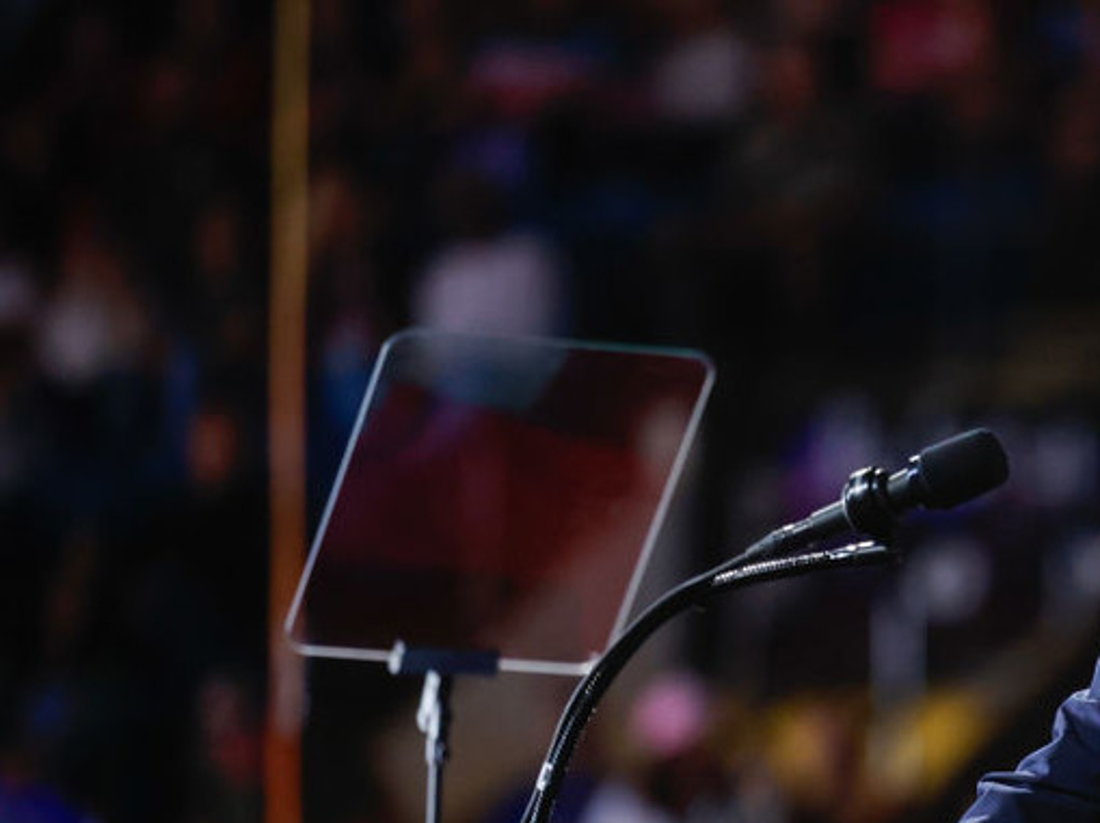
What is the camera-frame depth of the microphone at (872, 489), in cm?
888.6
